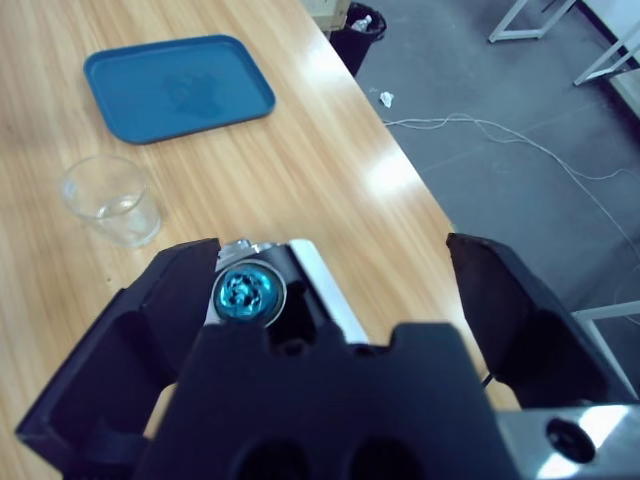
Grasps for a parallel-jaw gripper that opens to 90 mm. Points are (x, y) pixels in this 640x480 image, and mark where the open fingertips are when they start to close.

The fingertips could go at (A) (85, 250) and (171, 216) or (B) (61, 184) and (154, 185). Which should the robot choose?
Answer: B

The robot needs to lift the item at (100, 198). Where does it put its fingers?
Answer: [[69, 218], [152, 179]]

